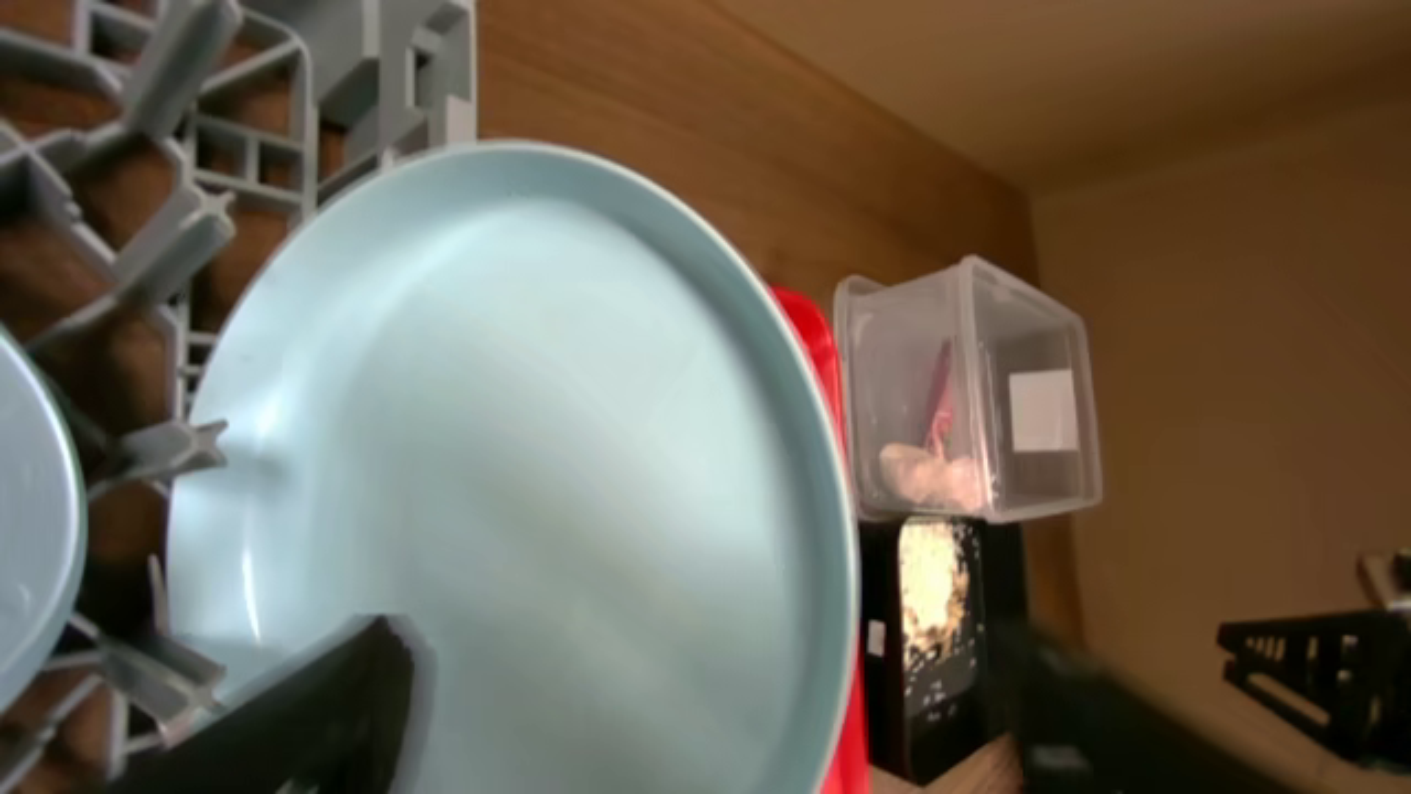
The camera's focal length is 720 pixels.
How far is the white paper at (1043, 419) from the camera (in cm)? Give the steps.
True size ≈ 8.1 cm
Opposite edges: (1040, 371), (1046, 450)
Size in pixels = sqrt((1046 - 1040)^2 + (450 - 371)^2) = 79 px
Depth = focal length * true size / size in pixels = 720 * 8.1 / 79 = 73.8 cm
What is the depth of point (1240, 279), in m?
0.811
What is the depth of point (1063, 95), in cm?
66.7
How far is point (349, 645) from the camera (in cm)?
8.1
